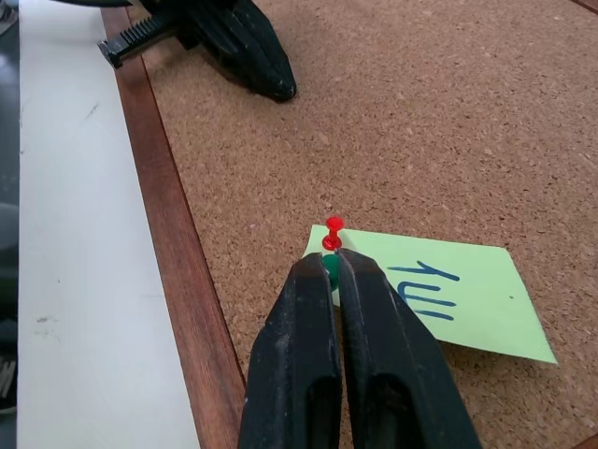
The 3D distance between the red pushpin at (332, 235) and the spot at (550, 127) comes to 0.119 m.
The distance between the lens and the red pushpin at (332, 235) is 0.138 m.
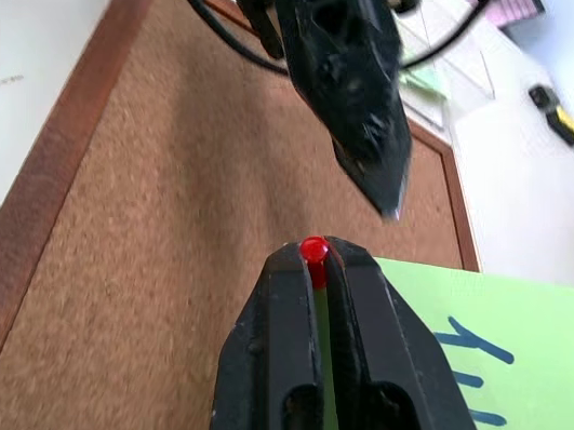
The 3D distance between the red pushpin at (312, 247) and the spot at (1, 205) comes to 0.111 m.
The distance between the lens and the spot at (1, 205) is 0.139 m.
